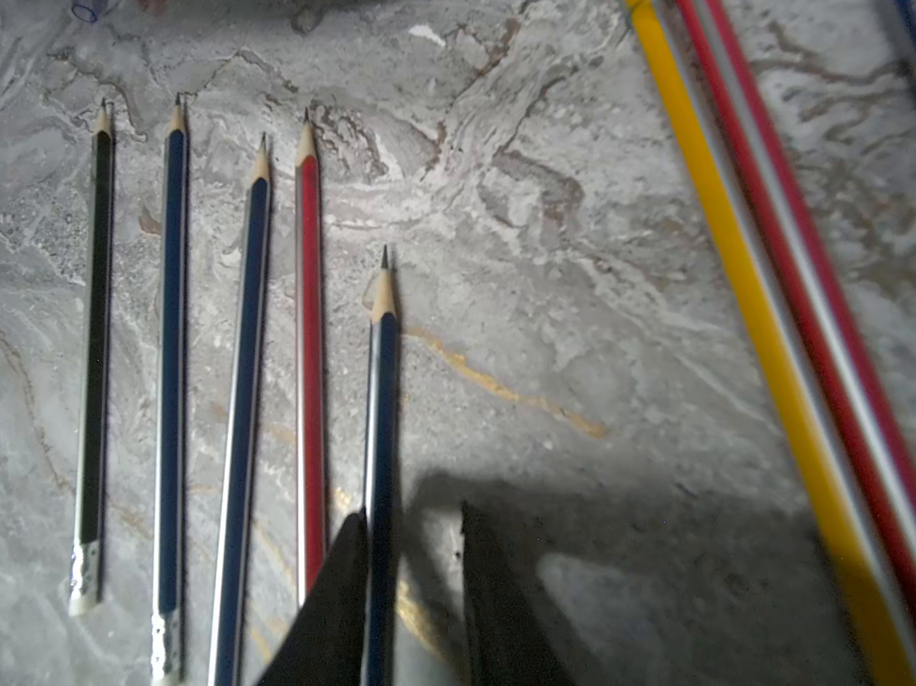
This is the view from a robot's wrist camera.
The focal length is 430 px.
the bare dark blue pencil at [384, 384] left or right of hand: left
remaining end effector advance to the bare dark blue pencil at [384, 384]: 1.1in
